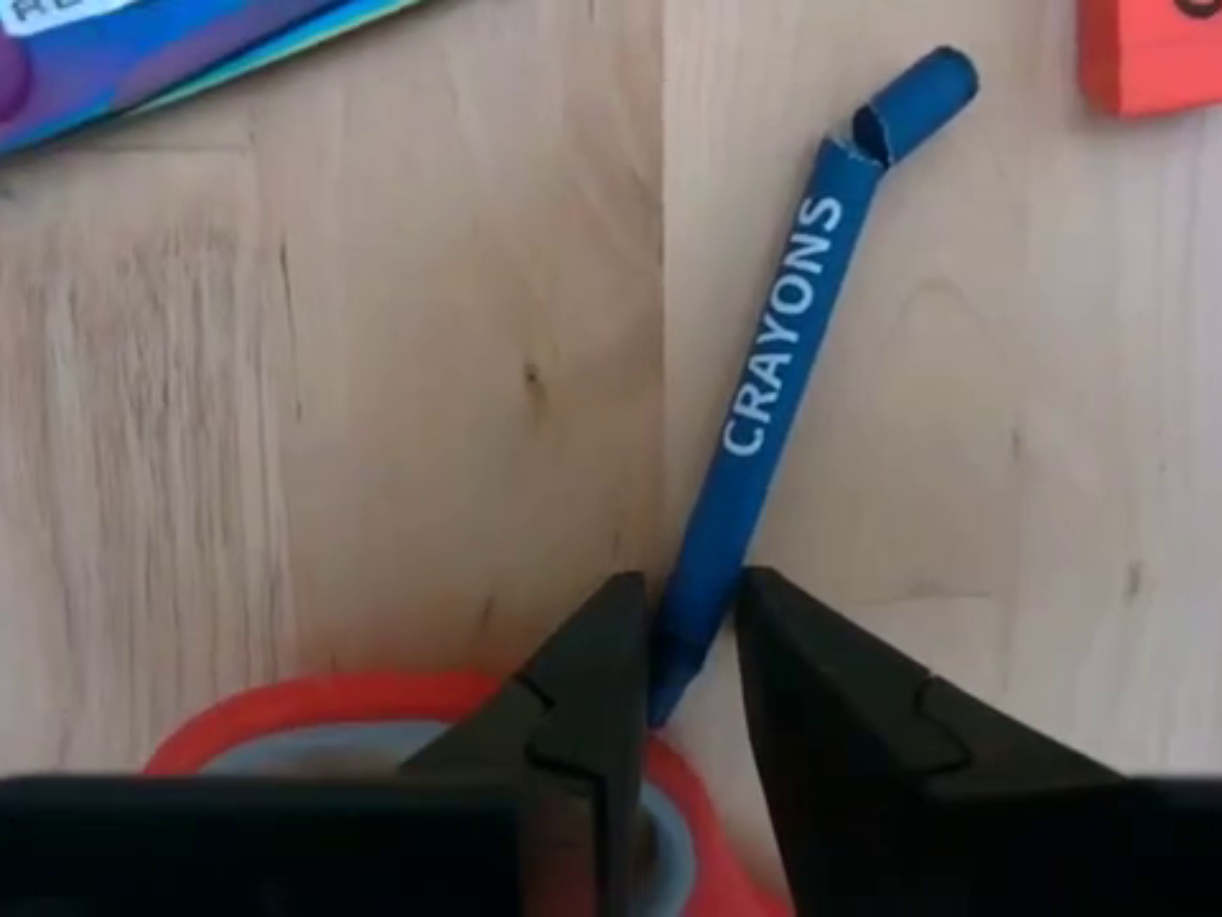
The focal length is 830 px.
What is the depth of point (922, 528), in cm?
9.5
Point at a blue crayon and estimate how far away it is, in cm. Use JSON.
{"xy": [770, 357], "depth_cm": 8.6}
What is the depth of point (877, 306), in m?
0.088
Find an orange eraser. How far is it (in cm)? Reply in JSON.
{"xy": [1177, 47], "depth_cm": 8.5}
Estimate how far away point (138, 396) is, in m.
0.085
